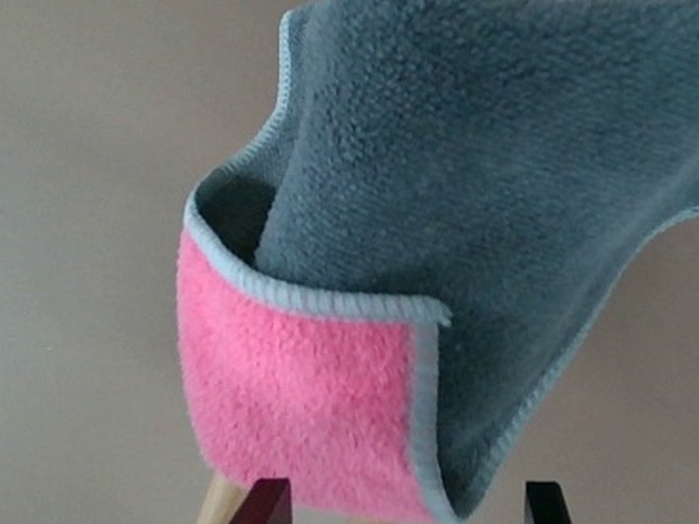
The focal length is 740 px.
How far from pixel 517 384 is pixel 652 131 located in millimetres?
73

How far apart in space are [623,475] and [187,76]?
253mm

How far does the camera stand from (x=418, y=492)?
0.557 feet

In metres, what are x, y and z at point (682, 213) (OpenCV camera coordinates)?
(0.113, -0.016, 0.237)

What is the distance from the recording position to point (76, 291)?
0.381 meters

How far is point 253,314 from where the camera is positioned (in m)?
0.162

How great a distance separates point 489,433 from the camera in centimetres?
18.6

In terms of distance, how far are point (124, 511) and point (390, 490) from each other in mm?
325

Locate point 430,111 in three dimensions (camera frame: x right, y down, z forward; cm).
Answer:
(1.5, -2.8, 13.3)

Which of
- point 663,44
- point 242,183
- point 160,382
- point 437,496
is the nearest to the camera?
point 663,44

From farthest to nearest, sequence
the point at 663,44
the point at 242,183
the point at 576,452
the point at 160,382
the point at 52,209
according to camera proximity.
1. the point at 160,382
2. the point at 52,209
3. the point at 576,452
4. the point at 242,183
5. the point at 663,44

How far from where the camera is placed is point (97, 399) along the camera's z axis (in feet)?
1.355

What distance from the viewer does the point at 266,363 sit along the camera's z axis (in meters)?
0.164

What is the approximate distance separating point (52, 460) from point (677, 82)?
419 millimetres

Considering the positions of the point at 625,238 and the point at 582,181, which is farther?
the point at 625,238

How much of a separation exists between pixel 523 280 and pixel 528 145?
0.033m

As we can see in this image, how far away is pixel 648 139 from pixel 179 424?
1.038 feet

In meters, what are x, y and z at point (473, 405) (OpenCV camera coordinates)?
(0.030, 0.034, 0.173)

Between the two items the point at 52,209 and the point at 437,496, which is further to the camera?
the point at 52,209

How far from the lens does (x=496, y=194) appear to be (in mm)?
144

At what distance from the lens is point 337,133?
14.2cm

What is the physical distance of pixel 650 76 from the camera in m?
0.132

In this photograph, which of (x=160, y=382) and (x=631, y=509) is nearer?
(x=631, y=509)
